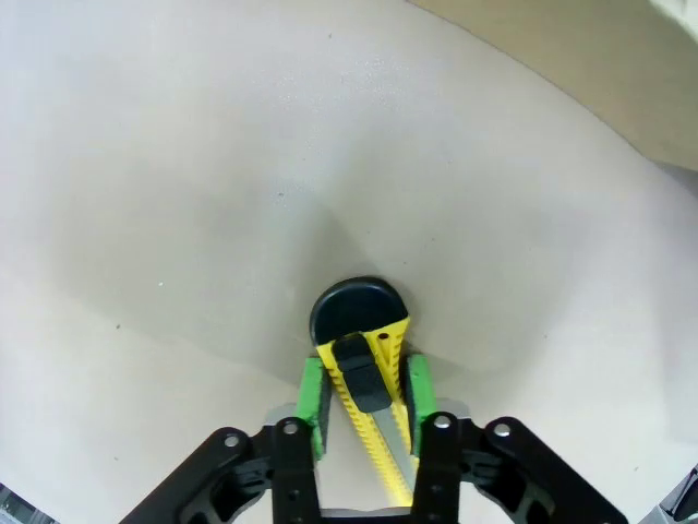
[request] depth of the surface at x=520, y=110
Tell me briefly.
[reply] The camera is 12 cm from the surface at x=520, y=110.
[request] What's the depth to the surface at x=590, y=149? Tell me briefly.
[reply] About 12 cm from the camera.
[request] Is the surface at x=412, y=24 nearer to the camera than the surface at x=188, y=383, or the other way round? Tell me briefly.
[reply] It's the surface at x=412, y=24.
